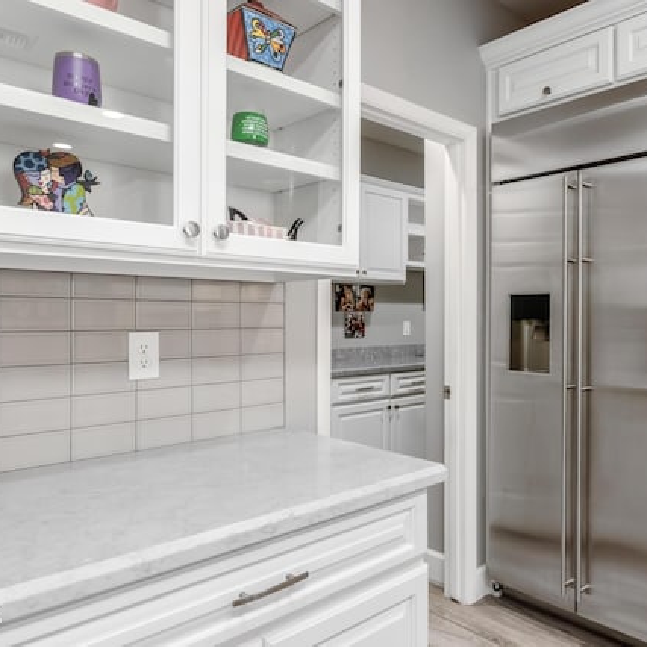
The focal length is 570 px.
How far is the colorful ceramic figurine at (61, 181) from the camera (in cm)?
109.9
